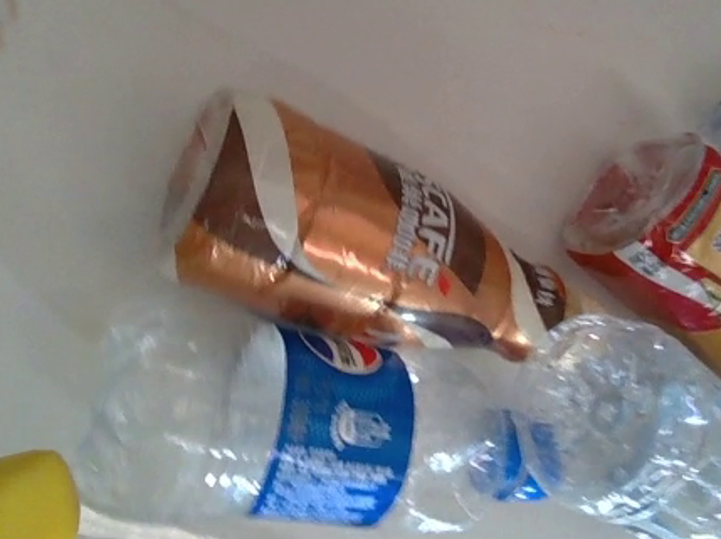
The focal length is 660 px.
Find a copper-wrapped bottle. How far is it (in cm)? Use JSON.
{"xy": [358, 239], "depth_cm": 18.2}
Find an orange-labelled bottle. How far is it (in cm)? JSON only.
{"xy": [703, 264], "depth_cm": 23.1}
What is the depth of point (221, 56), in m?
0.225
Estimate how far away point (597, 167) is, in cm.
28.0
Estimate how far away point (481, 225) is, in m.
0.217
